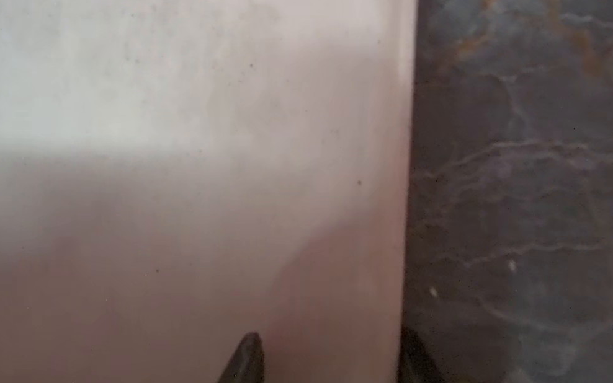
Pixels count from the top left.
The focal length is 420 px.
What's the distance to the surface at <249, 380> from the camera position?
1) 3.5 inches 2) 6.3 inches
1
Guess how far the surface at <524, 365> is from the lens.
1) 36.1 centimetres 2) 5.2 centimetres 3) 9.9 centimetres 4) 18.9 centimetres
3
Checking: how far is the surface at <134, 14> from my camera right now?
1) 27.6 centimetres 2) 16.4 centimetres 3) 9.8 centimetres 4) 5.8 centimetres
3
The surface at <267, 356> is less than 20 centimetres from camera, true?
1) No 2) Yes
2
